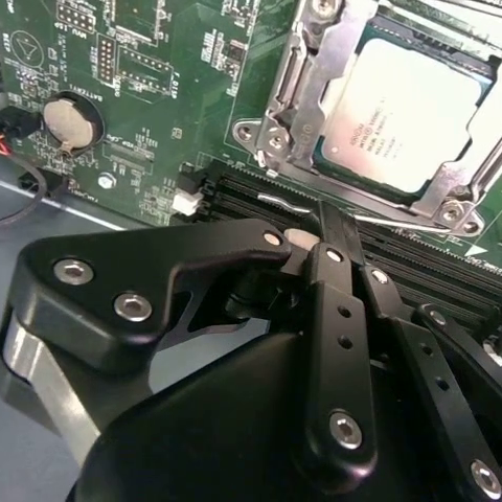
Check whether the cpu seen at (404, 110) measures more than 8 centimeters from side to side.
nope

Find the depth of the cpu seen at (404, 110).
13.3 centimeters

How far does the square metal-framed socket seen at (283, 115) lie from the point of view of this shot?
14.6 centimeters

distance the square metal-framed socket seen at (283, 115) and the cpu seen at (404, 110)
4.1 centimeters

